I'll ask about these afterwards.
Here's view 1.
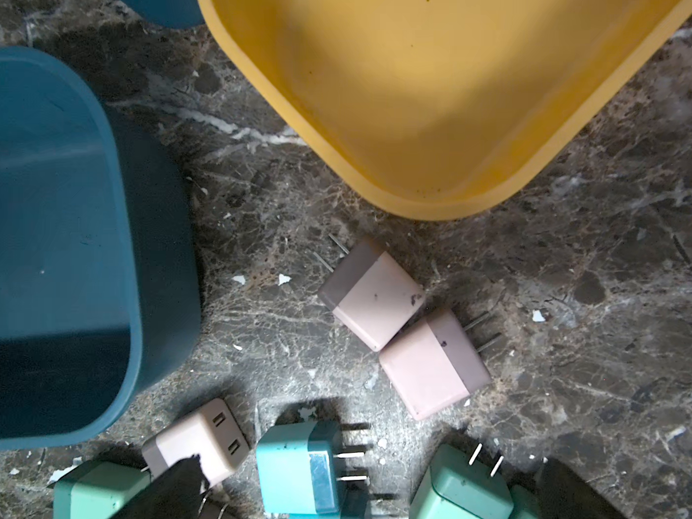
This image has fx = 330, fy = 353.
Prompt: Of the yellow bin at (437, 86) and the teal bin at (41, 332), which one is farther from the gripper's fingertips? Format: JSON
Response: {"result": "teal bin"}

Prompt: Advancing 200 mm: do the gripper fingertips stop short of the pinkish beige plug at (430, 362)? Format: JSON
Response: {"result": false}

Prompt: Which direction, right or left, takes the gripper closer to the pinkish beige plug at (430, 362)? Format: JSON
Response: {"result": "right"}

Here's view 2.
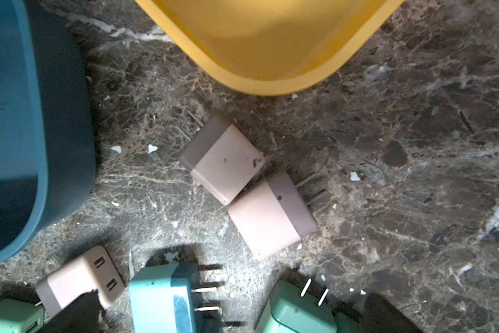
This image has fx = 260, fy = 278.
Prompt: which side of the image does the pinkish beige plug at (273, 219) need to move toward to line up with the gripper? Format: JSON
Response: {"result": "left"}

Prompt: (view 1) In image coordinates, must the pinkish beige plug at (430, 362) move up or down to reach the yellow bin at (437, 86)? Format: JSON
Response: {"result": "up"}

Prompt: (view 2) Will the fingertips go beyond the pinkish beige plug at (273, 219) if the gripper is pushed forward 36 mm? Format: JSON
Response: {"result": false}

